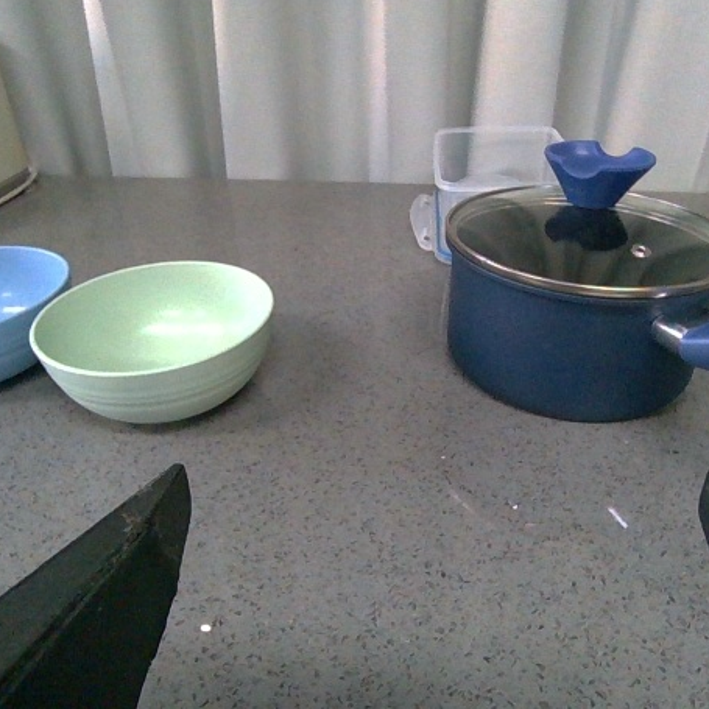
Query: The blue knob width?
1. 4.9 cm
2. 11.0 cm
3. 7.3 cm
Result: 1
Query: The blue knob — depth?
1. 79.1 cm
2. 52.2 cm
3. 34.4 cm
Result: 3
